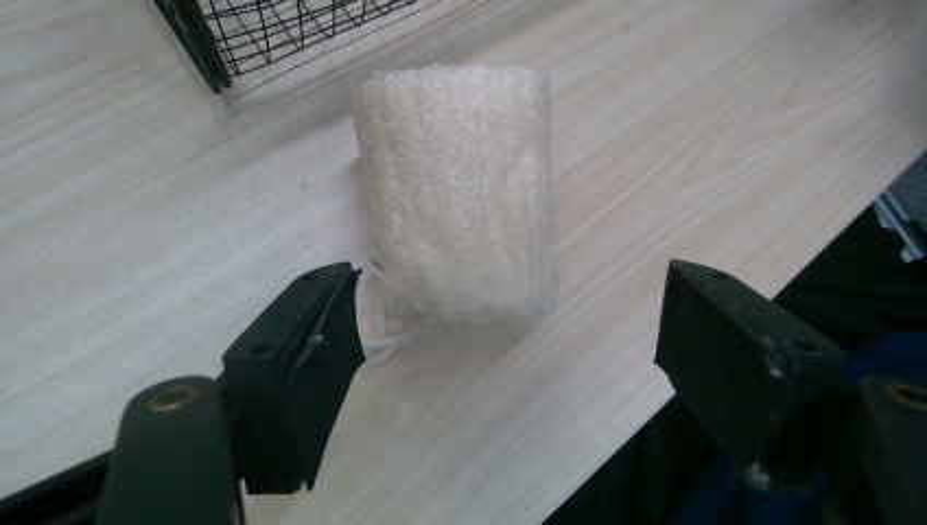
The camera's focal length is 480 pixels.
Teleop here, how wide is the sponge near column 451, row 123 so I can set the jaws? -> 5.5 cm
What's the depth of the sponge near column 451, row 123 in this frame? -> 13.2 cm
